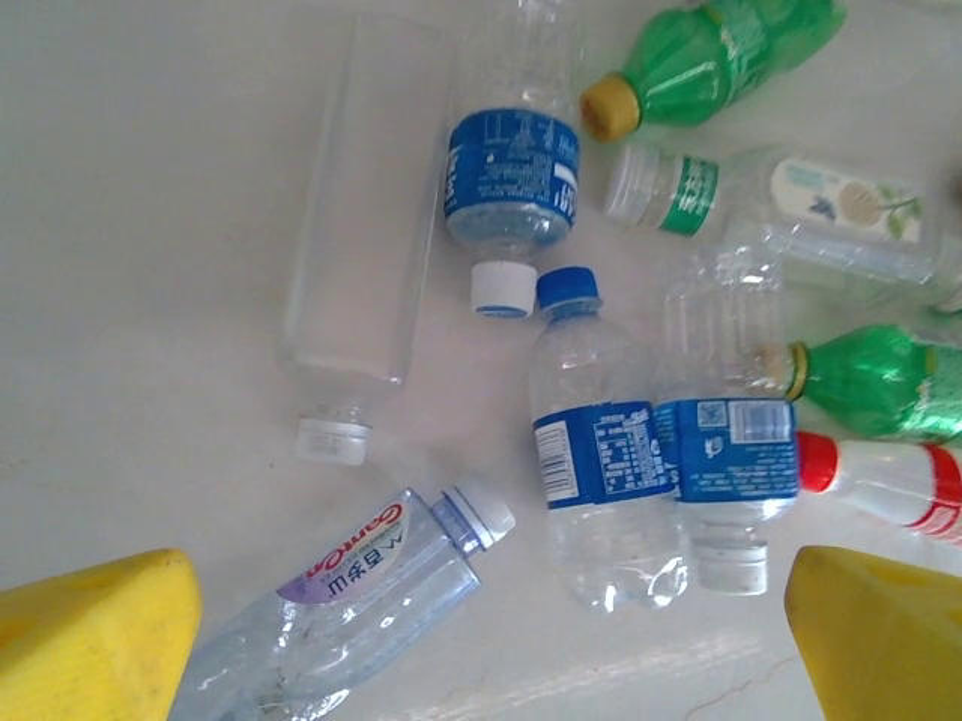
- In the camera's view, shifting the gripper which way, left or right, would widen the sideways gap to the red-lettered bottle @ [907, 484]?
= left
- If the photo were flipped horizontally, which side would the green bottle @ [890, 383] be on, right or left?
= left
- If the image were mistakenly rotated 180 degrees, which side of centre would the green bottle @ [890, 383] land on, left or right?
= left
